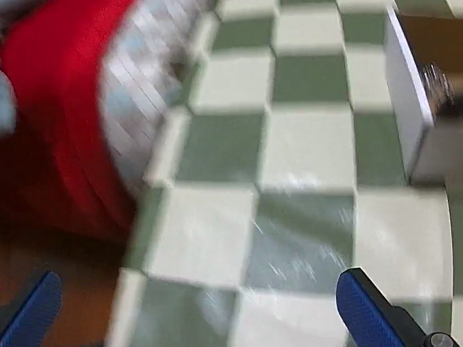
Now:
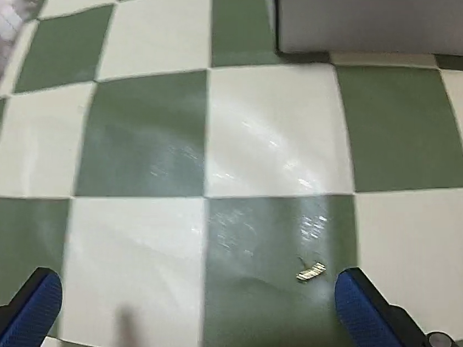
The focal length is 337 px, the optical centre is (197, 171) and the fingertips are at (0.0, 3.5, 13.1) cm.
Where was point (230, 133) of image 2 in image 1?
[369, 247]
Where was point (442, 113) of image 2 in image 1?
out of view
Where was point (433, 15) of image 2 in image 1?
out of view
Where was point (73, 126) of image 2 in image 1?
[237, 225]
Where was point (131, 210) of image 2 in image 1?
[290, 303]
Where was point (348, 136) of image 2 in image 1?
[452, 253]
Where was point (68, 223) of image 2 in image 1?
[236, 310]
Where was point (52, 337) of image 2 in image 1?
out of view
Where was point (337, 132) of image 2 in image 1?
[445, 250]
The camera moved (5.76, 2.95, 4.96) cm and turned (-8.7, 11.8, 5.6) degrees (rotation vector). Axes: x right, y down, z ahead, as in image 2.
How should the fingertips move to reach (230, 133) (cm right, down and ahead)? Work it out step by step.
In image 1: (369, 247)
Lens distortion: too large to triangulate
Depth by eye ≈ 17.6 cm
Right of the camera = (x - centre x) * depth / focal length = (230 - 197) * 17.6 / 337 = 1.7 cm
Down from the camera = (y - centre y) * depth / focal length = (133 - 171) * 17.6 / 337 = -2.0 cm
Offset = (right, down, depth) - fingertips = (1.7, -2.0, 17.6) - (0.0, 3.5, 13.1) = (1.7, -5.5, 4.5) cm
Between the fingers? no
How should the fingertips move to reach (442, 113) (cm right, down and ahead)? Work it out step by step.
In image 1: out of view, so can't triangulate
Depth by eye ≈ 15.7 cm
Right of the camera ≈ 14.4 cm
Down from the camera ≈ -3.4 cm
Offset = (right, down, depth) - fingertips = (14.4, -3.4, 15.7) - (0.0, 3.5, 13.1) = (14.4, -6.9, 2.6) cm
Between the fingers? no
